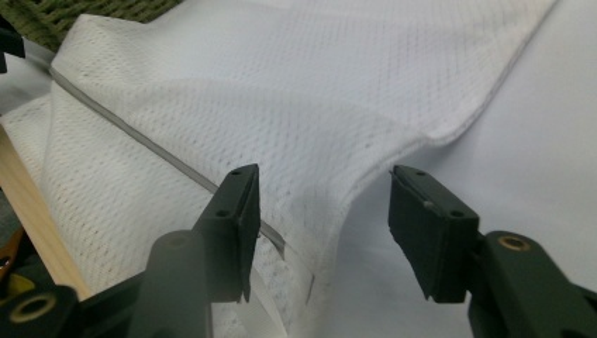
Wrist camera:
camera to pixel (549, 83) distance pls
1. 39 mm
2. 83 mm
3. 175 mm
3
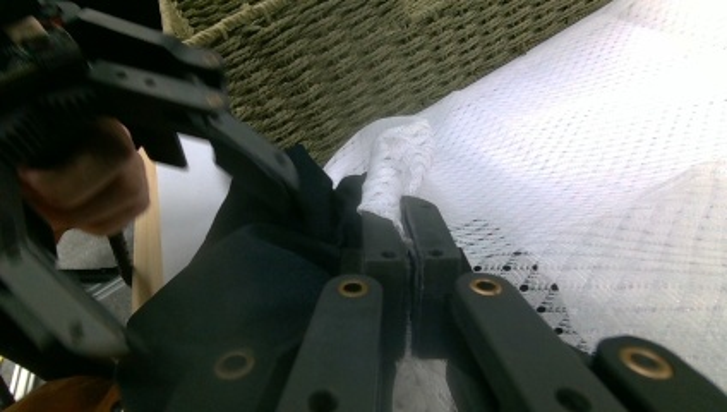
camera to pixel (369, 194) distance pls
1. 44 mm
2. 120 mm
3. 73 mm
2
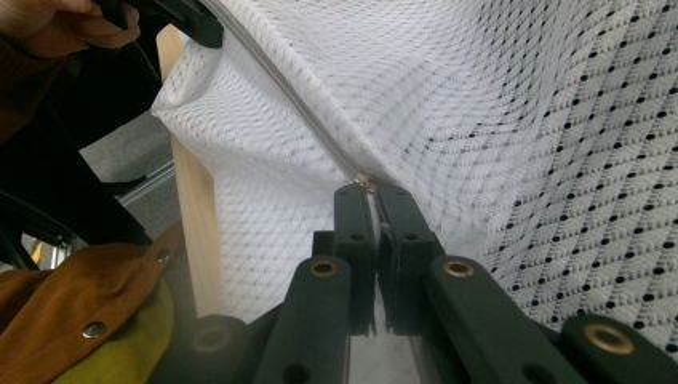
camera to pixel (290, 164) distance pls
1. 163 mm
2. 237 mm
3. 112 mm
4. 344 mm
1
